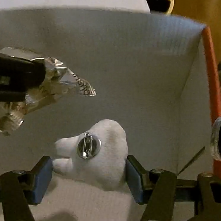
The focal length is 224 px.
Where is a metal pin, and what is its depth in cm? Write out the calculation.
Location: (93, 155)
Edges: (83, 158), (94, 135)
Size in pixels = √((94 - 83)² + (158 - 135)²) = 25 px
Physical size ≈ 1.5 cm
Depth = focal length · physical size / size in pixels = 224 · 1.5 / 25 = 13.4 cm
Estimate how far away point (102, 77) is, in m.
0.240
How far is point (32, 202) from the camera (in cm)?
8.7
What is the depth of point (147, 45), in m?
0.193
